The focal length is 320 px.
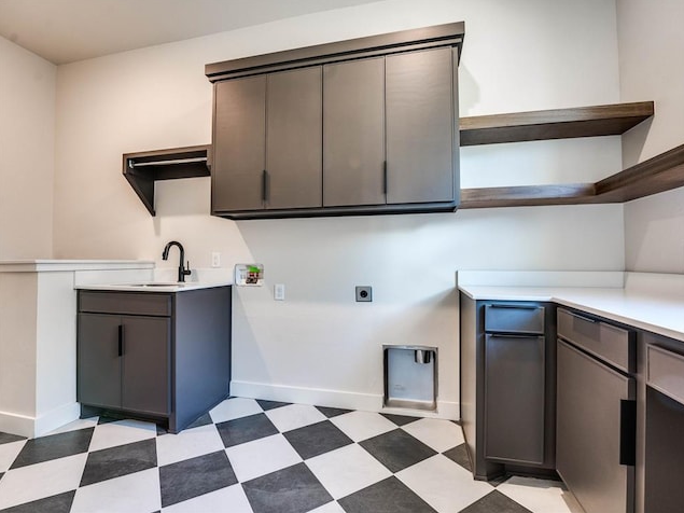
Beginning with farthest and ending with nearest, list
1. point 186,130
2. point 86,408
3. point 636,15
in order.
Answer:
1. point 186,130
2. point 86,408
3. point 636,15

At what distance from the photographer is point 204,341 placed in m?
2.16

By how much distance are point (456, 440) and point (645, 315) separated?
1241 millimetres

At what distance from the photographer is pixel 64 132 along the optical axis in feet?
9.57

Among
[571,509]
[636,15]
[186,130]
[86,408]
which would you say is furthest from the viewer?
[186,130]

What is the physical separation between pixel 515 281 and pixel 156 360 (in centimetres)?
224

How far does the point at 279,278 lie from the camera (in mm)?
2390

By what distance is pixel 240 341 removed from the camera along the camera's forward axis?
2.46m

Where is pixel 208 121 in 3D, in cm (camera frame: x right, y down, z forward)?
(-108, -109, 257)

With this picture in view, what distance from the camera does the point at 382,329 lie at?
2207mm

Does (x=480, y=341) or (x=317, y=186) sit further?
(x=317, y=186)

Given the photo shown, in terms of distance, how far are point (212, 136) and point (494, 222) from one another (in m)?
1.92

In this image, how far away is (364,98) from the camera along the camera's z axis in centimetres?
186

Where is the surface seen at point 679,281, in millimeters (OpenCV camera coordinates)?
(1522, 113, 1439)

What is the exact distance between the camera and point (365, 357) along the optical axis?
2.24 meters

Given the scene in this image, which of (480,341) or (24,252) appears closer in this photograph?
(480,341)

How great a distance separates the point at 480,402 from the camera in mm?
1505

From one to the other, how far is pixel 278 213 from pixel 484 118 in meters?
1.34

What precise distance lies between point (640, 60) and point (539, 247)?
110cm

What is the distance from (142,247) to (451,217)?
2.47 meters

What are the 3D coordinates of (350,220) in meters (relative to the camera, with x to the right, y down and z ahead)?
(0.06, -0.26, 2.24)

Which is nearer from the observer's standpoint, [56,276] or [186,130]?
[56,276]

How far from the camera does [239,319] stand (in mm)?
2460
